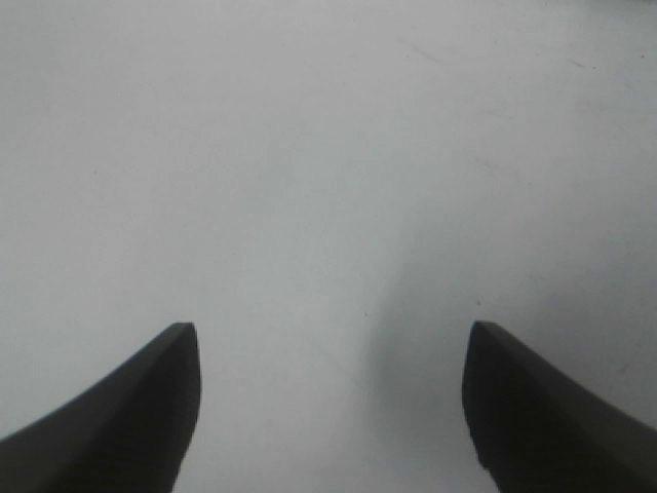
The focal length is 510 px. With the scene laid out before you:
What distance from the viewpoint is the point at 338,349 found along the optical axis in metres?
0.225

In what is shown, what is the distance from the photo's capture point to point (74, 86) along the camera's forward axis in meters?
0.278

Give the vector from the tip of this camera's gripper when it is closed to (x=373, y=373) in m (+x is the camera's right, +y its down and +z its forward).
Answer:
(0.019, 0.031, 0.100)

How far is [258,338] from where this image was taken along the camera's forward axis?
9.18 inches

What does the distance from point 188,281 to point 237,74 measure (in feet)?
0.348

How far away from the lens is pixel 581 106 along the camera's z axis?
0.223m

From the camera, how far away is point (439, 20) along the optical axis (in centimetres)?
24.3

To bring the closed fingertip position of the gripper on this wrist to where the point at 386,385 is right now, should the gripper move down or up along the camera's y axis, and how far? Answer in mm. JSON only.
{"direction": "down", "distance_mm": 36}

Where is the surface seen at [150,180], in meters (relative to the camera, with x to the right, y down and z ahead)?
(-0.089, -0.024, 0.258)

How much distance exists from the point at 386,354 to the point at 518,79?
0.135 metres

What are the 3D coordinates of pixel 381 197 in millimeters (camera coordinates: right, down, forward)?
(24, -13, 233)

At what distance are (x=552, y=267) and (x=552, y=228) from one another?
0.054 ft

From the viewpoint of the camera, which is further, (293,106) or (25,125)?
(25,125)

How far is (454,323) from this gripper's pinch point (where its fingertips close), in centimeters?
11.1

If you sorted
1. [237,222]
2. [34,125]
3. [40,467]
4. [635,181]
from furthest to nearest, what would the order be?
1. [34,125]
2. [237,222]
3. [635,181]
4. [40,467]

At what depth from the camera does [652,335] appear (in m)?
0.202

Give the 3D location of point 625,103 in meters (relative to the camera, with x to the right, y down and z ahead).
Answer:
(0.126, -0.053, 0.220)

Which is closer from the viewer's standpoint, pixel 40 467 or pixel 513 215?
pixel 40 467

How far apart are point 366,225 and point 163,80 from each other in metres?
0.132

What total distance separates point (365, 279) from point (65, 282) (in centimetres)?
15.1

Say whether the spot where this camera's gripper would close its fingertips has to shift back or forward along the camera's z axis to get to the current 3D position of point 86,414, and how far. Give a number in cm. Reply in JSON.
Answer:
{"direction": "back", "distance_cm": 4.2}

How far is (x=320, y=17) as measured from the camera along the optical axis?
10.08 inches

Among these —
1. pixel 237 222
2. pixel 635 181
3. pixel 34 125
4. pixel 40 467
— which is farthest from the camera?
pixel 34 125

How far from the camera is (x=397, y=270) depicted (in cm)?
22.6

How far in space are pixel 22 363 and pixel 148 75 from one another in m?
0.158

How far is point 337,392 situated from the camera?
0.222 m
